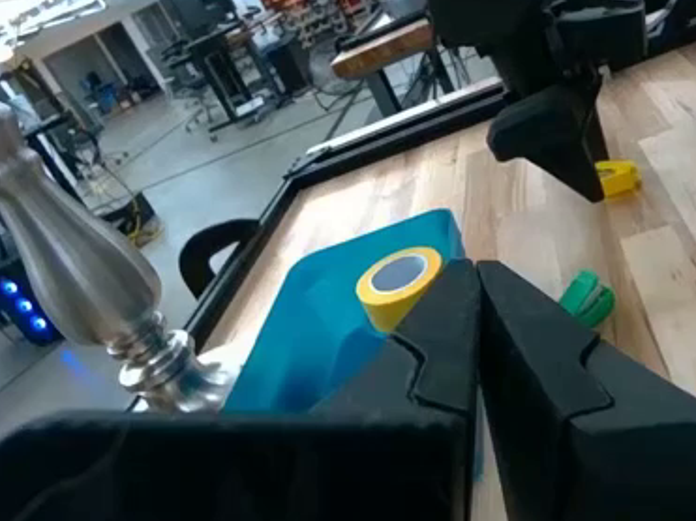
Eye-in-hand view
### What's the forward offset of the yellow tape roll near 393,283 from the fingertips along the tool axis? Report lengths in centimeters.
26.5 centimetres

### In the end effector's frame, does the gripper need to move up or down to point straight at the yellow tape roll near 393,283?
down

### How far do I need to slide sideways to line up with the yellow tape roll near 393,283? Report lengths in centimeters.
3.2 centimetres to the left

